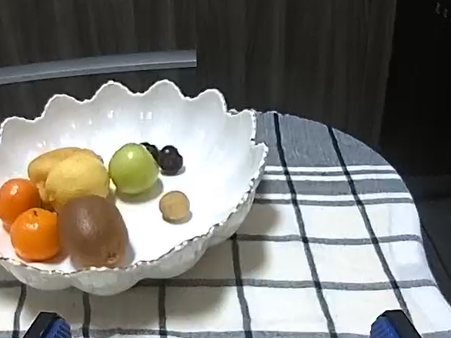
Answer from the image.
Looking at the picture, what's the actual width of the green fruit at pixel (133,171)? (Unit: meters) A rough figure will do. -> About 0.04 m.
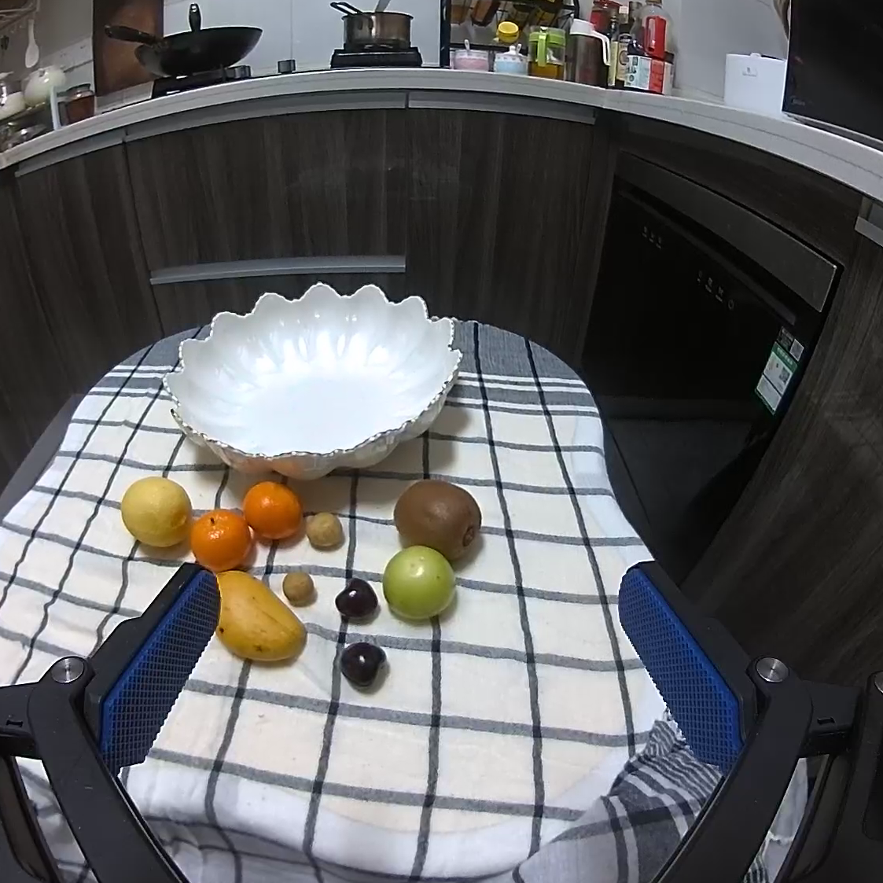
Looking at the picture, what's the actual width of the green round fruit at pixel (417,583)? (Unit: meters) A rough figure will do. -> About 0.05 m.
